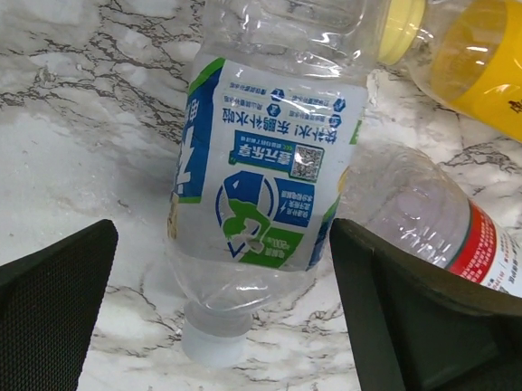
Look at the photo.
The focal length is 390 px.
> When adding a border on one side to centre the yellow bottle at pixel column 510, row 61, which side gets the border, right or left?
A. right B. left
A
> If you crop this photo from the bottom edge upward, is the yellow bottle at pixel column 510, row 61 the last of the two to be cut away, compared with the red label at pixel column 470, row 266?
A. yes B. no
A
